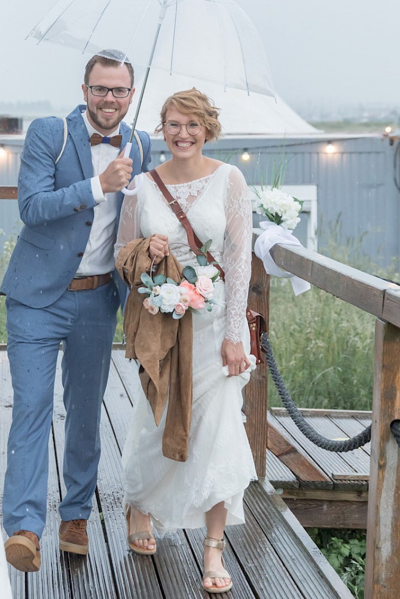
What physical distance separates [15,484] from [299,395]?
3.60 m

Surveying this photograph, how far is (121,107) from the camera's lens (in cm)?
331

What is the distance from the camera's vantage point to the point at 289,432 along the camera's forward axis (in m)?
5.56

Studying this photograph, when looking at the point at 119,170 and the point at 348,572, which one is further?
the point at 348,572

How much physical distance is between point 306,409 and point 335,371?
33.9 inches

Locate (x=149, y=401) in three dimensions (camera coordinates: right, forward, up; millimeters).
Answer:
(-179, 3320, -364)

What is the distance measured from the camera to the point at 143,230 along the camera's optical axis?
3.32 meters

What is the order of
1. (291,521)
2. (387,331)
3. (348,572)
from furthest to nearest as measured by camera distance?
(348,572) > (291,521) > (387,331)

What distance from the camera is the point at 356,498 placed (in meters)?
4.79

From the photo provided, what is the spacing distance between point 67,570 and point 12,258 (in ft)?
3.85

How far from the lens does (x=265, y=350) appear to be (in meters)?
4.35

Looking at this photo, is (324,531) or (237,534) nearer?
(237,534)

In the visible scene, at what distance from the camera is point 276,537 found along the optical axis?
150 inches

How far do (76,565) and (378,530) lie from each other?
51.8 inches

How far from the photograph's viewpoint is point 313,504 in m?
4.74

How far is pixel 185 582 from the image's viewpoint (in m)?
3.40

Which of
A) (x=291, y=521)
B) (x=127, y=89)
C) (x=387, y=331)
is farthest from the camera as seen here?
(x=291, y=521)

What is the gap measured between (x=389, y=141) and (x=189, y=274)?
17.9 m

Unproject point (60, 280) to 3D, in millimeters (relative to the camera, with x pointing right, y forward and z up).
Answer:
(-498, 3298, 69)

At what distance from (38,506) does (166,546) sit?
0.75 meters

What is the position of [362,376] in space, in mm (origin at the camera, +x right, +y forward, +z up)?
(1169, 6682, -555)

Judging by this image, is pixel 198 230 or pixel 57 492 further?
pixel 57 492

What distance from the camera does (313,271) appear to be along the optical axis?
3463 mm
